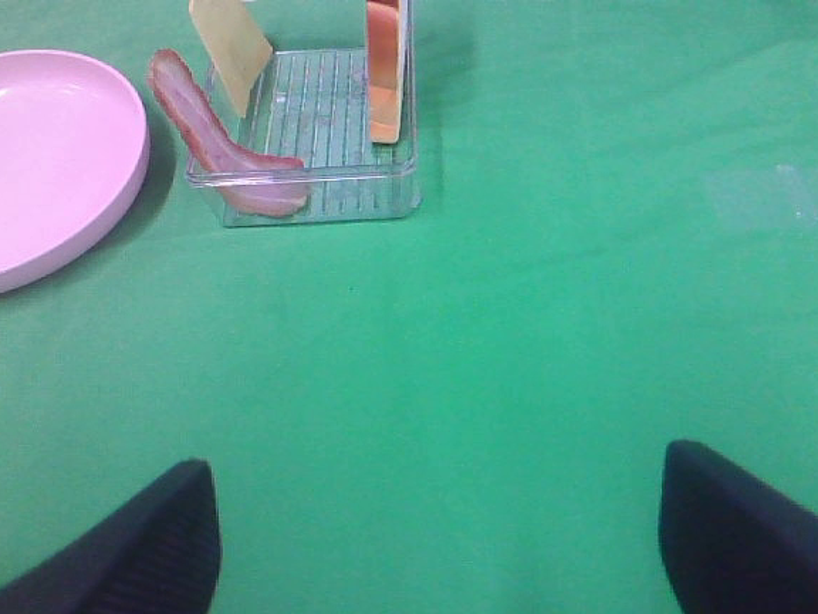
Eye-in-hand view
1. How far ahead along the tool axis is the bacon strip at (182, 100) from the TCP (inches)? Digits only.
12.1
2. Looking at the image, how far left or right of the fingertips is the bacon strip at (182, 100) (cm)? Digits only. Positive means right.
-12.7
